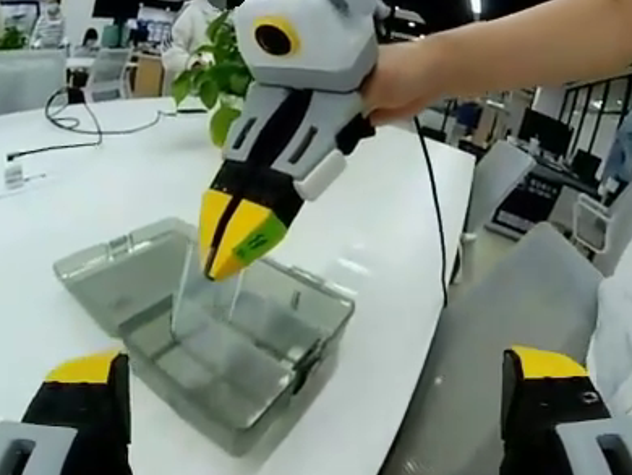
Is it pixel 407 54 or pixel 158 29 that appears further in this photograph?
pixel 158 29

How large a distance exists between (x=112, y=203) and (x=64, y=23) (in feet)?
12.717

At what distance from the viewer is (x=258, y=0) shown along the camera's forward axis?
5.87 inches

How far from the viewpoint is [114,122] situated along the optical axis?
77.6 centimetres

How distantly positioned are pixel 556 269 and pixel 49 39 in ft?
13.828

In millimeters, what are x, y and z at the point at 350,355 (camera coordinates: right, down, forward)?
(32, 110, 303)

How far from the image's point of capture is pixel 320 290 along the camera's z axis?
0.307 m

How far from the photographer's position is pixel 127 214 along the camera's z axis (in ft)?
1.364

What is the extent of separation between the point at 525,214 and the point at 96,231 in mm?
3159

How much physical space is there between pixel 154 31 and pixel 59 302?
5.379 m

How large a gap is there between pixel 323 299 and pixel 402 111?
0.174 meters

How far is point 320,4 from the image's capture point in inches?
5.73

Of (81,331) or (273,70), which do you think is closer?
(273,70)

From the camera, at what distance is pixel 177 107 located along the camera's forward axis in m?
1.057

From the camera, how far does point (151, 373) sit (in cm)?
19.0

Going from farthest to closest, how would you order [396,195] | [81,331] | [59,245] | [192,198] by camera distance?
[396,195] → [192,198] → [59,245] → [81,331]

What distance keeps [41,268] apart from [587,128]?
5.808m

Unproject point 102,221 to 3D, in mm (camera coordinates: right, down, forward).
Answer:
(-277, -16, 384)

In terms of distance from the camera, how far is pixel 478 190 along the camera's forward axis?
47.40 inches

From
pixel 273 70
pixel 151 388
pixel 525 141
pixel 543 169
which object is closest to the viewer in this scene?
pixel 273 70

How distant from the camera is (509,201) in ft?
8.924

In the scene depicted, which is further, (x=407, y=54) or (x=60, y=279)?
(x=60, y=279)

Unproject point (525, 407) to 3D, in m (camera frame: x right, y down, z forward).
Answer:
(0.056, 0.047, 0.071)
